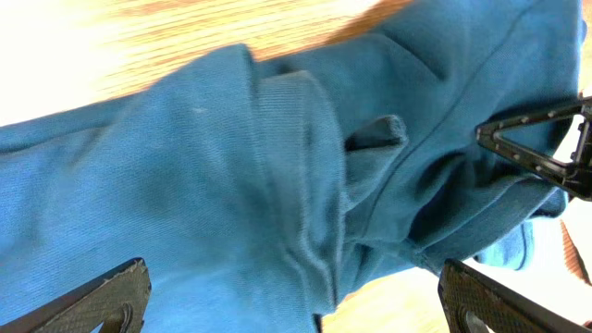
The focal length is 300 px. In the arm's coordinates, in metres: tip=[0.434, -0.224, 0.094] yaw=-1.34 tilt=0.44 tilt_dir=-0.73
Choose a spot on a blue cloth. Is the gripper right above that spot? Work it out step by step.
Blue cloth: pixel (262, 193)
Going straight down, the gripper lands at: (235, 188)
Error right in the image ≈ 0.004 m
Error up in the image ≈ 0.010 m
Image right, in the arm's axes = (cos(yaw), sin(yaw)) = (cos(-1.34), sin(-1.34)) = (0.229, -0.973)
Image up, in the arm's axes = (-sin(yaw), cos(yaw)) = (0.973, 0.229)
Move = error right * image right + error up * image up = 0.004 * (0.229, -0.973) + 0.010 * (0.973, 0.229) = (0.011, -0.002) m
Target = tip + move = (0.434, -0.224) + (0.011, -0.002) = (0.445, -0.226) m
Length of the move = sqrt(0.011^2 + (-0.002)^2) = 0.011 m
Lined up (within 0.02 m)? 0.011 < 0.02, so yes
